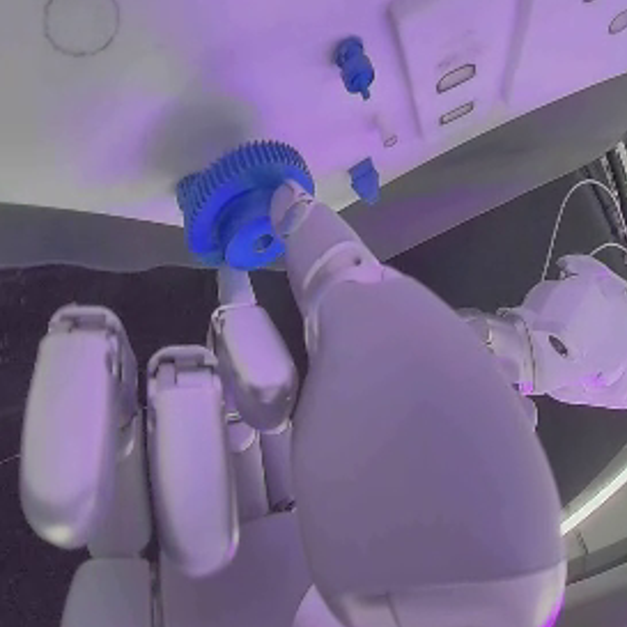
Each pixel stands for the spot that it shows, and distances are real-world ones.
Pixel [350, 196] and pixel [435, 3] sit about 17.7 cm from each other.
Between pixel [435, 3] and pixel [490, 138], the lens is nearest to pixel [435, 3].
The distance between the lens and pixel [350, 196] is 27.0 cm.
